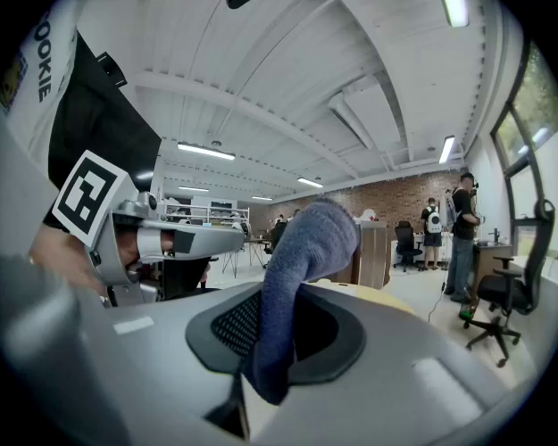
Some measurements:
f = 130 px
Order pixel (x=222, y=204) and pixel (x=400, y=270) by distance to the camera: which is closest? pixel (x=400, y=270)
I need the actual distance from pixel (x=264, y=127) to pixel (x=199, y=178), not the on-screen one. 3.59 metres
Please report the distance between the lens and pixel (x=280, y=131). 2.32 metres
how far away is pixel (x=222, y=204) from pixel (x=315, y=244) 5.54 metres
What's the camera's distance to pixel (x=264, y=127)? 2.19 metres
